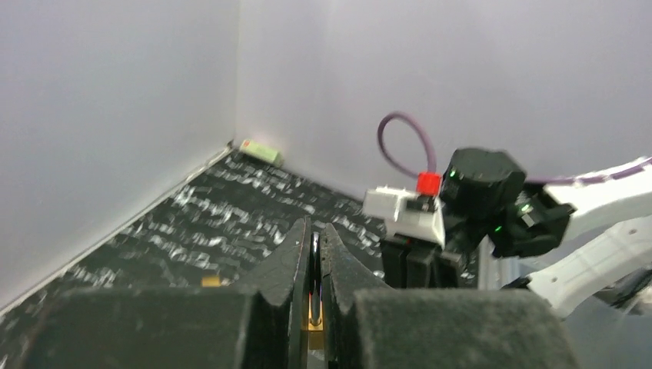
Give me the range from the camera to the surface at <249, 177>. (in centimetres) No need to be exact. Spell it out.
Eighty-nine centimetres.
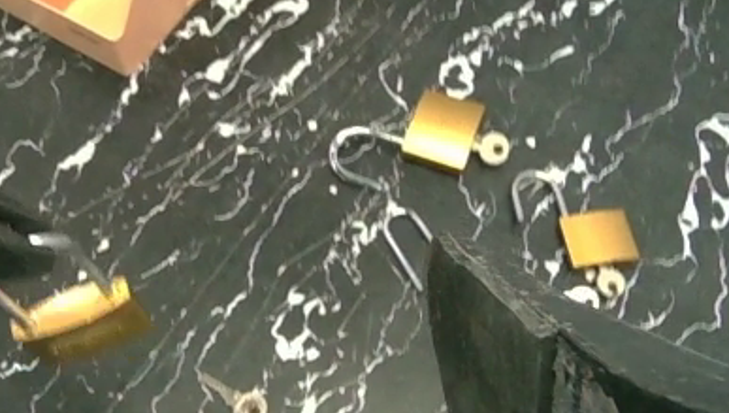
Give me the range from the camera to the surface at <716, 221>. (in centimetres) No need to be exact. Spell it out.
Fifty-one centimetres.
